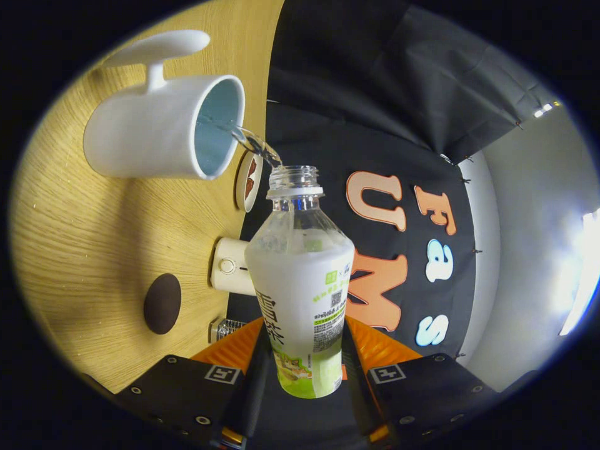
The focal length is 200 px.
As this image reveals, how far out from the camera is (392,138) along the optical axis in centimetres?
92.7

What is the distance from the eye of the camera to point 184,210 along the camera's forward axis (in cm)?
25.2

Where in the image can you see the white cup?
(152, 135)

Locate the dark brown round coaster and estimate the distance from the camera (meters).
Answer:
[162, 304], 0.204 meters

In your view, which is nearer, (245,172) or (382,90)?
(245,172)

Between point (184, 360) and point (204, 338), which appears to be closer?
point (184, 360)

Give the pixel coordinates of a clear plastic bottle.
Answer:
(302, 275)

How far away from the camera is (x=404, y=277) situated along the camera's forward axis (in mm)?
677

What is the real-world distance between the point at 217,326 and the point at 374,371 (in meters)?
0.419

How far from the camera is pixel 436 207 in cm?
85.4

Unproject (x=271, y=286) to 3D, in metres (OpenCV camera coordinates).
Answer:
(-0.013, 0.033, 0.091)

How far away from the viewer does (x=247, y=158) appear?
16.46 inches

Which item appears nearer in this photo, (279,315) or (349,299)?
(279,315)

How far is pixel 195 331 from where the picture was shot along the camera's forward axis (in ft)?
0.983

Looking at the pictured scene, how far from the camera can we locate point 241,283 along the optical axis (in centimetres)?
36.2

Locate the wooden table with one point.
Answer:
(89, 237)

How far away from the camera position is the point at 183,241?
259mm

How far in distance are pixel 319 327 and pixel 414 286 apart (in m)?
0.757

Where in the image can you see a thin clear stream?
[254,143]

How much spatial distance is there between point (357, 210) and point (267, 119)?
1.991 feet

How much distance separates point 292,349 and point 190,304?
265 mm

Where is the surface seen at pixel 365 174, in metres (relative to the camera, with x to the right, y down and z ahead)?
(0.271, -0.245, 0.797)
